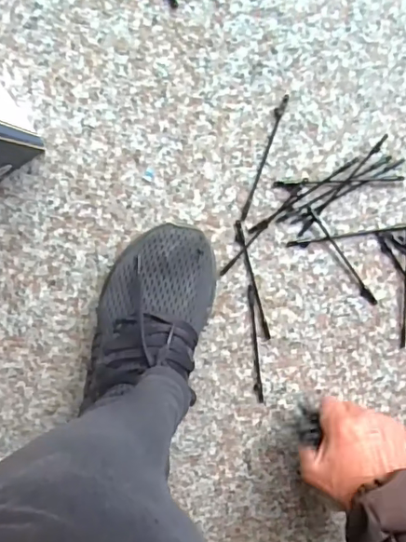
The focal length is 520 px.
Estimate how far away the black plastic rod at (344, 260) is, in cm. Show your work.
Opposite edges: (307, 208), (374, 304)
True size ≈ 11.1 cm
Apparent size = √((374 − 307)² + (304 − 208)²) = 117 px
Depth = focal length × true size ÷ apparent size = 520 × 11.1 ÷ 117 = 49.3 cm
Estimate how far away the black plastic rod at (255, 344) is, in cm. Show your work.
Opposite edges: (250, 284), (259, 402)
True size ≈ 11.4 cm
Apparent size = √((259 − 250)² + (402 − 284)²) = 118 px
Depth = focal length × true size ÷ apparent size = 520 × 11.4 ÷ 118 = 50.2 cm
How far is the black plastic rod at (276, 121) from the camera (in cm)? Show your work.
Opposite edges: (285, 94), (239, 221)
True size ≈ 12.4 cm
Apparent size = √((285 − 239)² + (221 − 94)²) = 135 px
Depth = focal length × true size ÷ apparent size = 520 × 12.4 ÷ 135 = 47.8 cm
